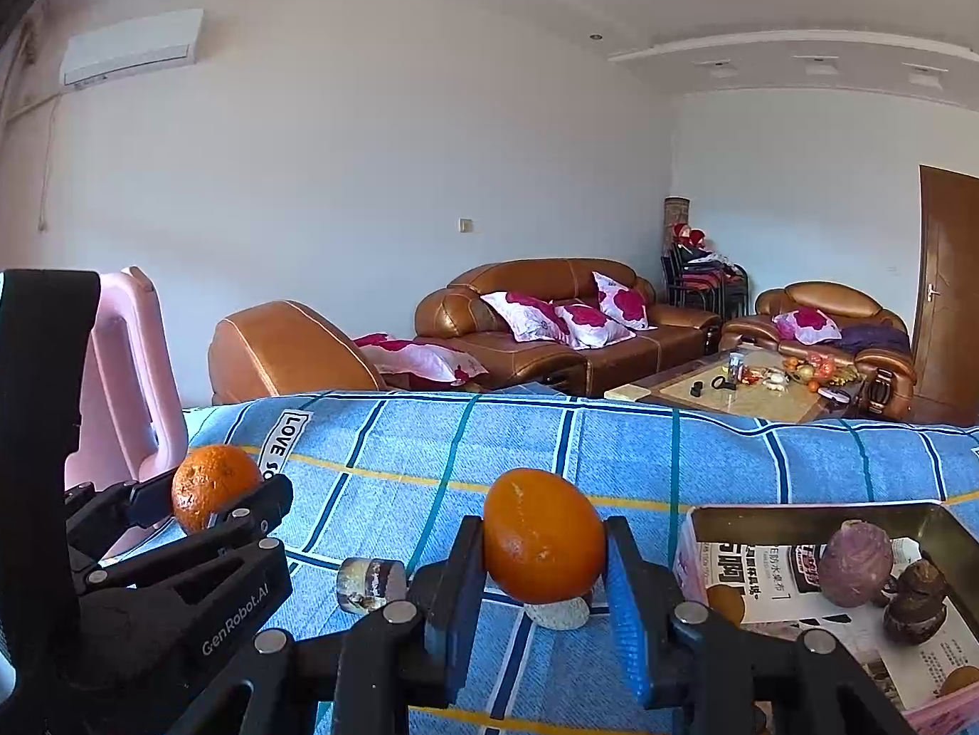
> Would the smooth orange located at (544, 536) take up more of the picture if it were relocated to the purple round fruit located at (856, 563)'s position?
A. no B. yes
A
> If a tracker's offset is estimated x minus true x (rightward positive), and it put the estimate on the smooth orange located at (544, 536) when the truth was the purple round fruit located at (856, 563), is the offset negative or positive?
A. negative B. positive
A
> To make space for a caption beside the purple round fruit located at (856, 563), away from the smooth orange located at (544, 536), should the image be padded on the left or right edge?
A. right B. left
A
